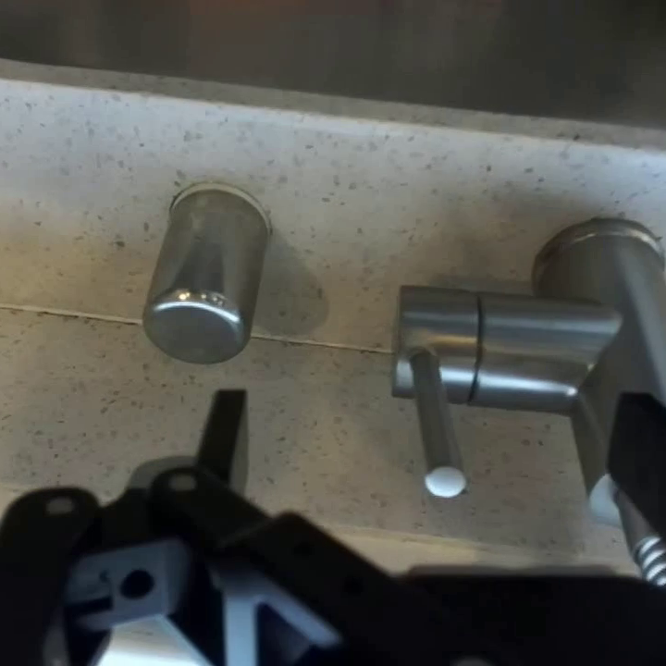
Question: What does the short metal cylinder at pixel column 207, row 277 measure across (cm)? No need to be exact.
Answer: about 4cm

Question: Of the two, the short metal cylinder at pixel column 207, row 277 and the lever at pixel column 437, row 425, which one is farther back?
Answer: the short metal cylinder

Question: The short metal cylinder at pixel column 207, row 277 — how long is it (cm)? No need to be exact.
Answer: about 8cm

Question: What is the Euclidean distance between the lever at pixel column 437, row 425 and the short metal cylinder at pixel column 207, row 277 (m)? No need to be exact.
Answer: about 0.11m

